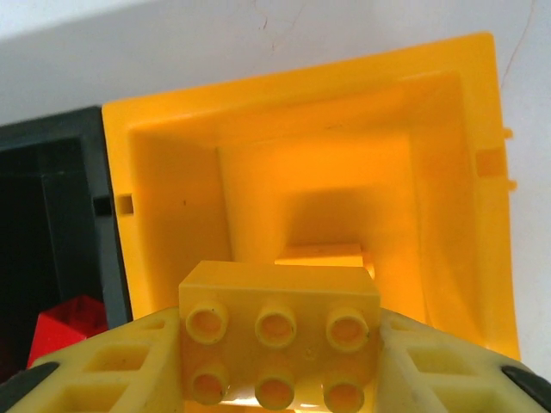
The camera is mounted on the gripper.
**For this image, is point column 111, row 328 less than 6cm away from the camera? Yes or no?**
No.

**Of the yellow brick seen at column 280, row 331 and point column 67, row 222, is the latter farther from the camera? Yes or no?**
Yes.

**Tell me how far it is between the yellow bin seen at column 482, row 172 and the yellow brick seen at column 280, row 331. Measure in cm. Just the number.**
6.9

